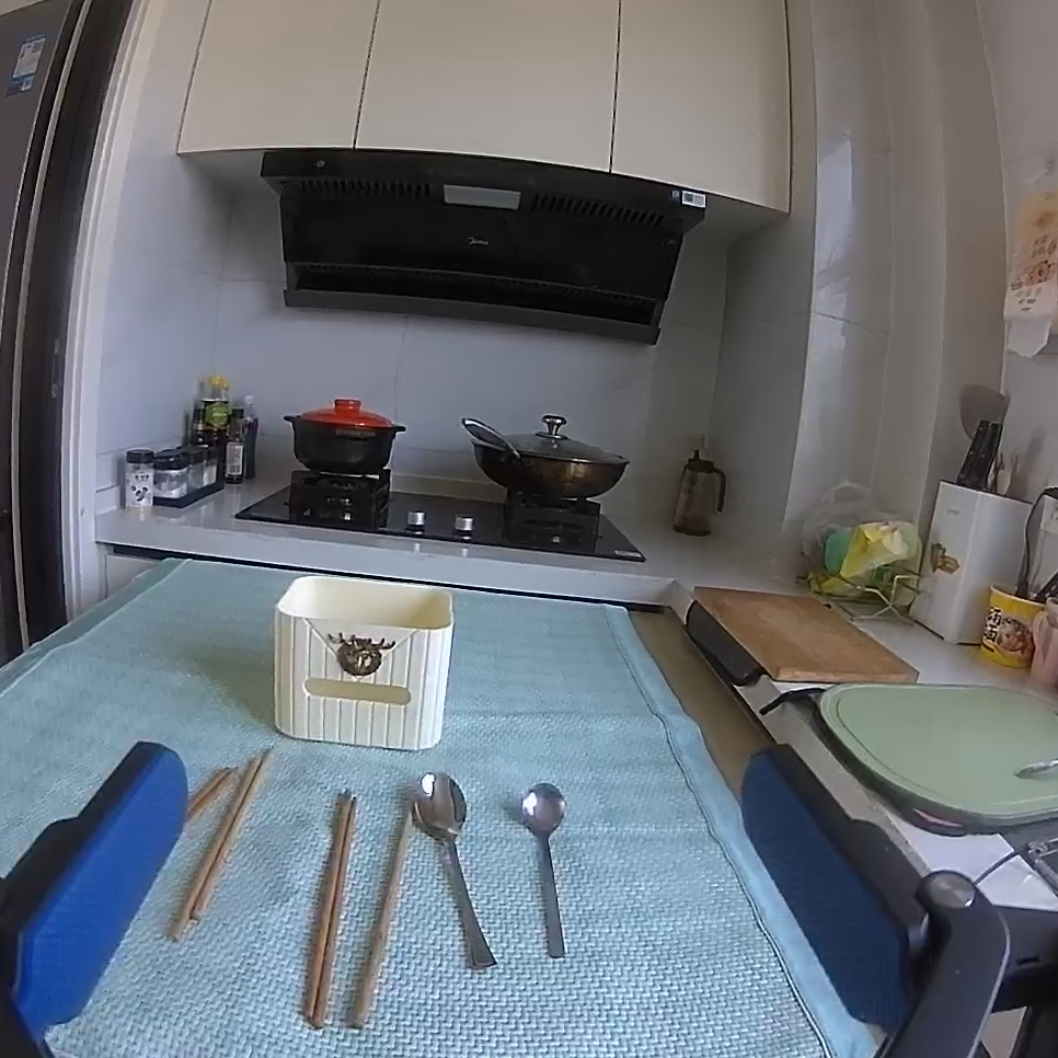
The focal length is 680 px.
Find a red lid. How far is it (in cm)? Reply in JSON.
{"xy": [347, 414], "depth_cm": 133.2}
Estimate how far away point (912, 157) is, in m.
0.91
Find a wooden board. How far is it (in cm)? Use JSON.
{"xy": [803, 641], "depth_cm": 77.5}
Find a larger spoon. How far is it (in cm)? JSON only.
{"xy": [438, 794], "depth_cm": 52.1}
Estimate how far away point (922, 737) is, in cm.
52.8
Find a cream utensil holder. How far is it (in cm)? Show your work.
Location: (359, 670)
Edge pixels: (275, 653), (447, 671)
Size in the image = sqrt((447 - 275)^2 + (671 - 653)^2) = 173 px
Real size ≈ 15.8 cm
Distance = focal length * real size / size in the image = 680 * 15.8 / 173 = 62.1 cm
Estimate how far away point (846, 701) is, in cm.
60.6
